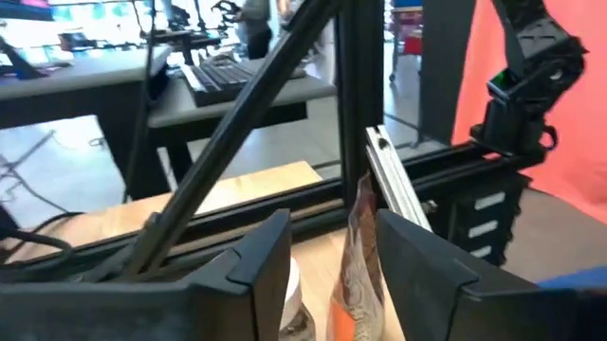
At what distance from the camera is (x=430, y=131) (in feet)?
7.69

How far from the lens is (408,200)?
0.26m

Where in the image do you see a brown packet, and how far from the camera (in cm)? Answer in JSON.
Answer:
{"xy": [359, 255], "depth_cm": 13.2}

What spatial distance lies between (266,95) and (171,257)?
0.17 m

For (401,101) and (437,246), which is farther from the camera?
(401,101)

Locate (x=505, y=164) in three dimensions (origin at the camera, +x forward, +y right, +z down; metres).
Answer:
(0.370, 0.242, -0.011)

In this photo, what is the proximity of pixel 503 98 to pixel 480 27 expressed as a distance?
5.554ft

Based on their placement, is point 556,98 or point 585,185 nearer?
point 556,98

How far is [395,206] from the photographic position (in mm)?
267

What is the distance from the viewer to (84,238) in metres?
0.34

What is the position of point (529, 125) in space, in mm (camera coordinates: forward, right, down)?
(368, 270, -58)

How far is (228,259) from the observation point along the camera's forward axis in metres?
0.07

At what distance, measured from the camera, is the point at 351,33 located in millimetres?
248

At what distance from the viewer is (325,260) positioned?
0.27 m

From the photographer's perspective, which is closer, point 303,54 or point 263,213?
point 303,54

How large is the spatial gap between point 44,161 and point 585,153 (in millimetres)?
3814

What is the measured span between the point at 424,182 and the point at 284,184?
0.18 metres

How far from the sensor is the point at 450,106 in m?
2.12
